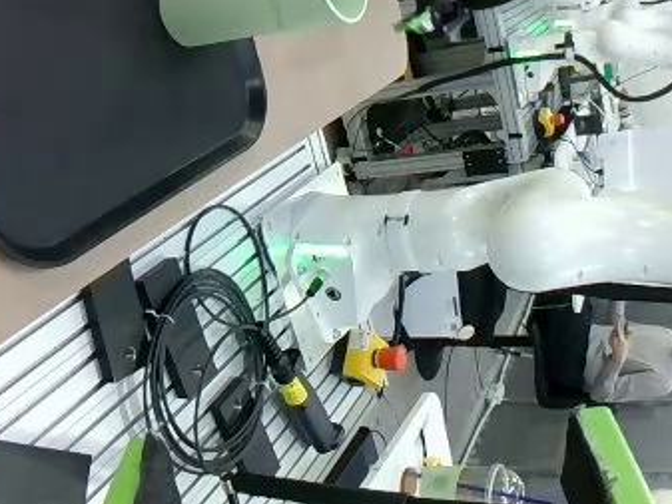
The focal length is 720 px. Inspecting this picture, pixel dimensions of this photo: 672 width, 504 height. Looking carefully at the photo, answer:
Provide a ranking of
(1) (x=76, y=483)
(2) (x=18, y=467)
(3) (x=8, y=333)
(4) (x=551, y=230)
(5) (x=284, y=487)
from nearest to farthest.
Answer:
(3) (x=8, y=333), (2) (x=18, y=467), (1) (x=76, y=483), (5) (x=284, y=487), (4) (x=551, y=230)

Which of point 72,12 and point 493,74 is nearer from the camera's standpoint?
point 72,12

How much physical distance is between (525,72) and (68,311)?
200.1cm

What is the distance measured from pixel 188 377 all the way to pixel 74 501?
0.676 feet

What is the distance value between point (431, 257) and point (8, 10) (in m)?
0.63

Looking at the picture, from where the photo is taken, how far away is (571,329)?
293.4 centimetres

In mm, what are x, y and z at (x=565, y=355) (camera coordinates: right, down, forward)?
(992, 453, 3012)

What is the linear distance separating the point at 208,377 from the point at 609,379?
258.5 cm

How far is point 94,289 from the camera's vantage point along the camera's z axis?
675 mm

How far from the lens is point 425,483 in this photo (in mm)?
1116

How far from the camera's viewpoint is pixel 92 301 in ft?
2.22

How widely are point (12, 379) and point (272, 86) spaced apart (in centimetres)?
38.2

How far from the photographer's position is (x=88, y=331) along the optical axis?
2.233ft

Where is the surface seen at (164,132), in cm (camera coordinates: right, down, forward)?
(-14.0, -9.8, 57.6)

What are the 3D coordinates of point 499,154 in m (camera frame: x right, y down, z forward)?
(0.572, -0.339, 2.472)

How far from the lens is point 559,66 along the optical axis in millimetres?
2494

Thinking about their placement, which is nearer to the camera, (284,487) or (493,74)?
(284,487)

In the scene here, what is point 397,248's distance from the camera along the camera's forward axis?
0.95 m

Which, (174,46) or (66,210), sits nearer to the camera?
(66,210)

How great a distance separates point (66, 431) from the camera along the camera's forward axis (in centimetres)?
64.8

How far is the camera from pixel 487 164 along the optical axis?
252.4cm

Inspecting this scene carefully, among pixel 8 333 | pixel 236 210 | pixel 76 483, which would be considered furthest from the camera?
pixel 236 210

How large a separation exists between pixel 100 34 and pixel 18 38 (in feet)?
0.26
